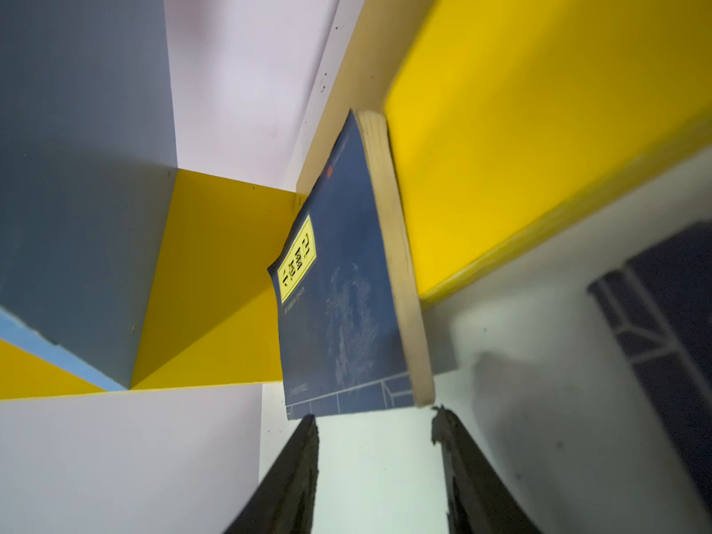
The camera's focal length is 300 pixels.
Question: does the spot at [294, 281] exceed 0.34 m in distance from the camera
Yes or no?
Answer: No.

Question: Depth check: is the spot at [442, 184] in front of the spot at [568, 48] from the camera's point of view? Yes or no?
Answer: No.

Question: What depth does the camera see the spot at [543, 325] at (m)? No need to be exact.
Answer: 0.08

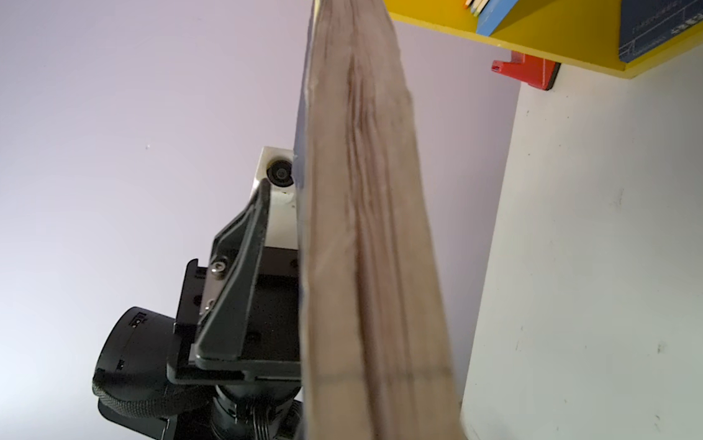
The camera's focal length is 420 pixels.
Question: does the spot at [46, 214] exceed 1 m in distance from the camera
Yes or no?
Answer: No.

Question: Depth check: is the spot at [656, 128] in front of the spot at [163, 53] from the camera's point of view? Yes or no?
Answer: Yes.

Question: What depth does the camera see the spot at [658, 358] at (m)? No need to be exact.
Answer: 0.29

